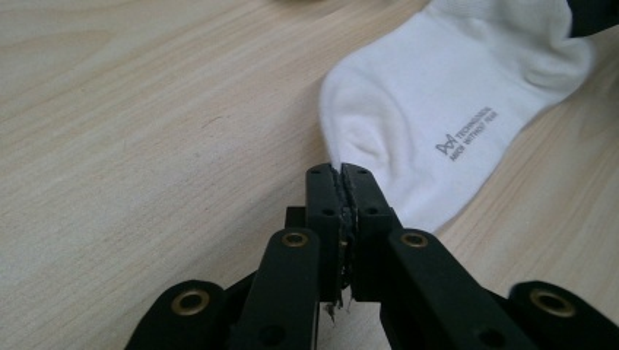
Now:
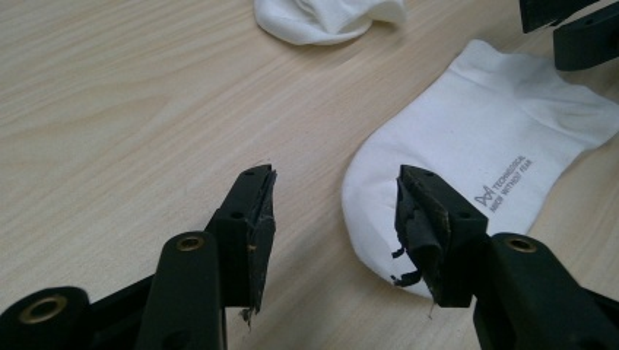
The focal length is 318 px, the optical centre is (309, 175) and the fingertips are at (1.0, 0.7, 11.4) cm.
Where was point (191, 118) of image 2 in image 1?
[140, 61]
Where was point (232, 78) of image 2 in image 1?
[194, 19]
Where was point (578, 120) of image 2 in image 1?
[545, 74]
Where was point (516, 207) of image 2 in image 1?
[476, 157]
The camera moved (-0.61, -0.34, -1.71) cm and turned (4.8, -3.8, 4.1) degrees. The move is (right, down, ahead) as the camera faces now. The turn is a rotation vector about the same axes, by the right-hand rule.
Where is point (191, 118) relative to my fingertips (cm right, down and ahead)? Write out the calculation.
Same point in image 1: (140, 61)
Lens distortion: small
With the camera's turn undone = (140, 61) rotated by (-4.8, 3.8, -4.1) degrees = (164, 104)
Shift in x = 164 − 191 = -27 px
Pixels from centre = 164 − 309 = -145 px
Depth = (focal length × move right − pixels from centre × move ahead) / shift = (318 × (-0.61) − (-145) × (-1.71)) / (-27) = (-193.98 − 247.95) / (-27) = -441.93 / (-27) = 16.4 cm
Right of the camera = (x − centre x) × depth / focal length = (191 − 309) × 16.4 / 318 = -6.1 cm
Down from the camera = (y − centre y) × depth / focal length = (118 − 175) × 16.4 / 318 = -2.9 cm
Offset = (right, down, depth) − fingertips = (-6.1, -2.9, 16.4) − (1.0, 0.7, 11.4) = (-7.1, -3.6, 5.0) cm
Would closing now pinch that exact spot? no
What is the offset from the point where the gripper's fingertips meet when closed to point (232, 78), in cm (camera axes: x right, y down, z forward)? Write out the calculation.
Same point in image 1: (194, 19)
Lens distortion: small
With the camera's turn undone = (194, 19) rotated by (-4.8, 3.8, -4.1) degrees = (212, 61)
Shift in x = 212 − 232 = -20 px
Pixels from centre = 212 − 309 = -97 px
Depth = (focal length × move right − pixels from centre × move ahead) / shift = (318 × (-0.61) − (-97) × (-1.71)) / (-20) = (-193.98 − 165.87) / (-20) = -359.85 / (-20) = 18.0 cm
Right of the camera = (x − centre x) × depth / focal length = (232 − 309) × 18.0 / 318 = -4.4 cm
Down from the camera = (y − centre y) × depth / focal length = (78 − 175) × 18.0 / 318 = -5.5 cm
Offset = (right, down, depth) − fingertips = (-4.4, -5.5, 18.0) − (1.0, 0.7, 11.4) = (-5.4, -6.2, 6.6) cm
Would closing now pinch that exact spot? no
